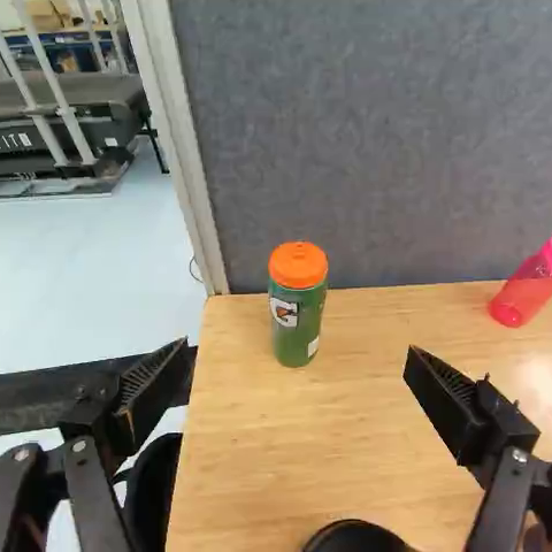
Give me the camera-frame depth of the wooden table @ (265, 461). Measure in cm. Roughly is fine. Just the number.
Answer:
35
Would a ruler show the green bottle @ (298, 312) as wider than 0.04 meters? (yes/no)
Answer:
yes
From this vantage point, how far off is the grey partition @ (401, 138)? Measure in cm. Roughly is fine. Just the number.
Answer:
39
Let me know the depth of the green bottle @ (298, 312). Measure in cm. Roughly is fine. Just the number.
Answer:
33
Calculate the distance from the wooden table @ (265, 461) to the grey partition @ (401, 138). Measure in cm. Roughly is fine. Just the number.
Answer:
47
